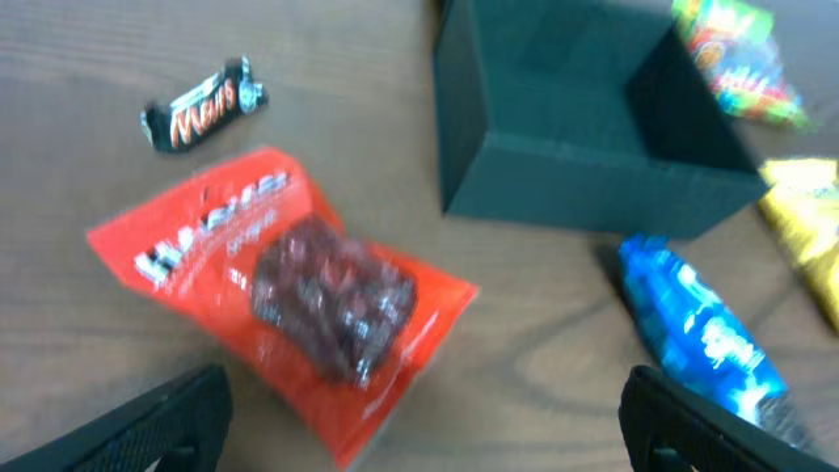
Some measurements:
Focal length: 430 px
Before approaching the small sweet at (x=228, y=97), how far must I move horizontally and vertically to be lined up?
The sideways and vertical offset from the gripper's axis to the small sweet at (x=228, y=97) is 0.124 meters to the left and 0.033 meters up.
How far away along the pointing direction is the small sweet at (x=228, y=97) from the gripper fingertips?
For the fingertips to be even with the small sweet at (x=228, y=97), the arm must advance 0.212 meters.
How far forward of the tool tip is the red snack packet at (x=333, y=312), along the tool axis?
Looking down the gripper's axis, the fingertips are behind the red snack packet at (x=333, y=312) by 0.092 meters.
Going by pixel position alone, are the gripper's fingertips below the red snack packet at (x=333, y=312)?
Yes.
